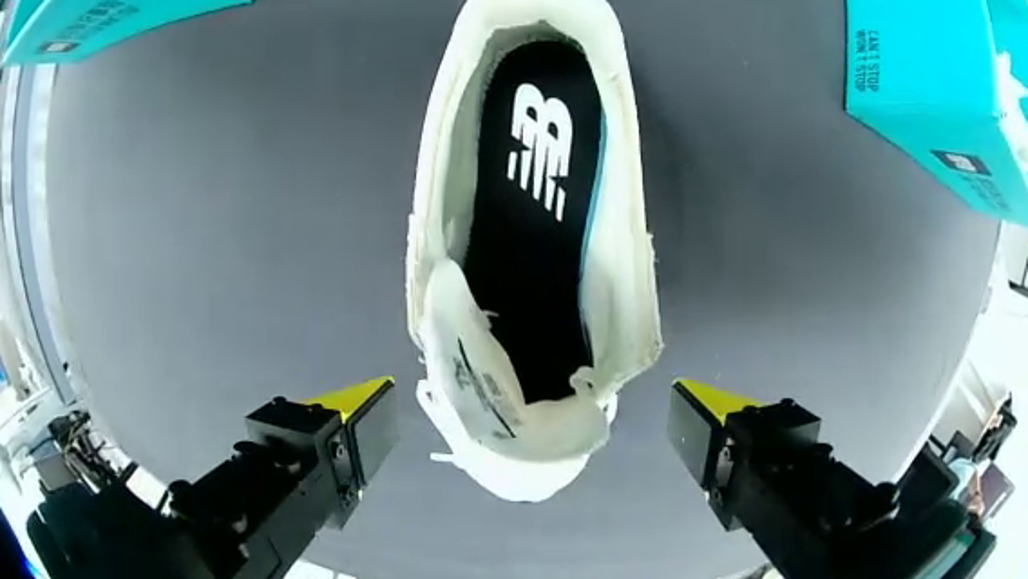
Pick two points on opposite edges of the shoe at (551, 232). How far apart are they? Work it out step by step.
True size ≈ 8.1 cm
Edges: (408, 247), (645, 223)
Size in the image = √((645 - 408)² + (247 - 223)²) = 238 px
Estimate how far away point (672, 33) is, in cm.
18.7
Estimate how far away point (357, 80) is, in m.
0.19
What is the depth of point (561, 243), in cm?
16.9
